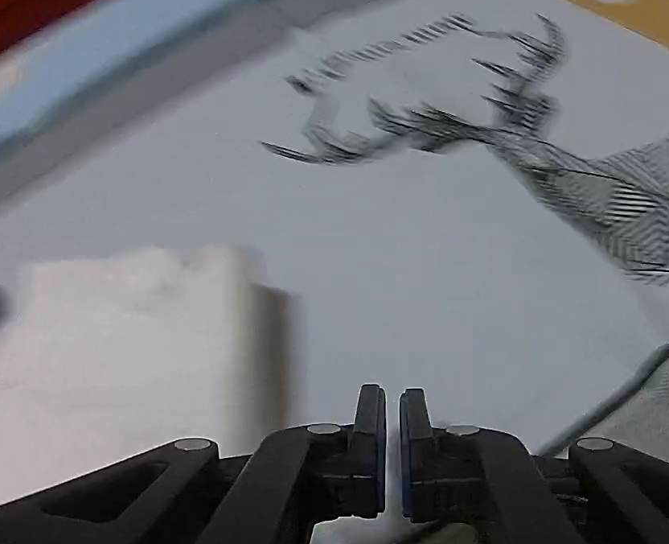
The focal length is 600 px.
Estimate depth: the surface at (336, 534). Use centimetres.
15.3 cm
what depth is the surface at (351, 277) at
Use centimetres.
25.4 cm
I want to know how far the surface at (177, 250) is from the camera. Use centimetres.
29.4 cm
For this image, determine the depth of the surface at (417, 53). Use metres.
0.362 m
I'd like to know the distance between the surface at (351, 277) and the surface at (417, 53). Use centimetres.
18.3 cm
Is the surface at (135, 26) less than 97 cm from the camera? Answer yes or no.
Yes
